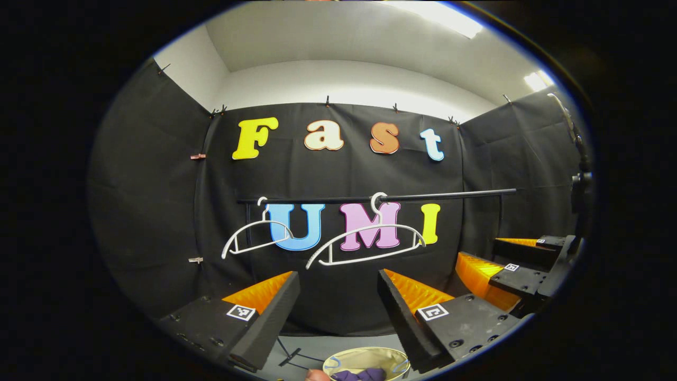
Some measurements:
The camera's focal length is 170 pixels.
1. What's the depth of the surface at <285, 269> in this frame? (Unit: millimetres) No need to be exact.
904 millimeters
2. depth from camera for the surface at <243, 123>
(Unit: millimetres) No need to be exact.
939 millimeters
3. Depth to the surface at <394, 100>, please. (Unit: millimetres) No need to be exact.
1157 millimeters
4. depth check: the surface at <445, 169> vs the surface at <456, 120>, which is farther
The surface at <456, 120>
